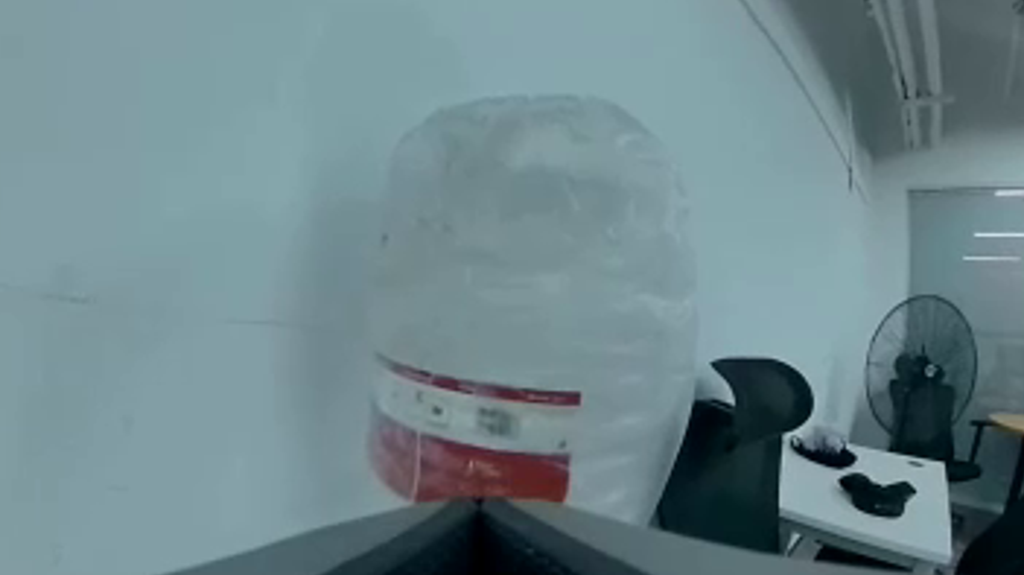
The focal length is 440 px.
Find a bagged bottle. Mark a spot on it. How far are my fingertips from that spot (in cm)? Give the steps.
Where the fingertips would meet: pixel (497, 488), depth ≈ 11.0 cm
Bagged bottle: pixel (535, 264), depth ≈ 24.8 cm
Forward = object depth − fingertip depth = 24.8 − 11.0 = 13.8 cm
Right of the fingertips ≈ 3.1 cm
Down from the fingertips ≈ -6.6 cm
Distance = √(forward² + right² + down²) = √(13.8² + 3.1² + (-6.6)²) = 15.6 cm
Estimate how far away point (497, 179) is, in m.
0.245
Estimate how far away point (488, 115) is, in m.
0.258
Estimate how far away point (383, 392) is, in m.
0.306
